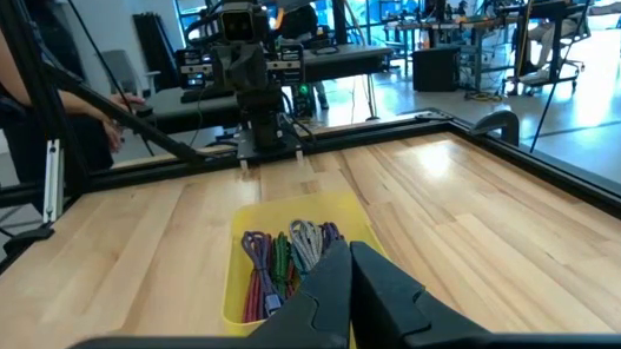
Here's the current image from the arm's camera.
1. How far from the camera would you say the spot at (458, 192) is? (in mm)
524 mm.
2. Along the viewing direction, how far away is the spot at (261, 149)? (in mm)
744 mm.
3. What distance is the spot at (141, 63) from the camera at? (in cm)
509.7 cm.
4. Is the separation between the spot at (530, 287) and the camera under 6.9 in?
No.
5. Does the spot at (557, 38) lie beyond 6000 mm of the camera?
No.
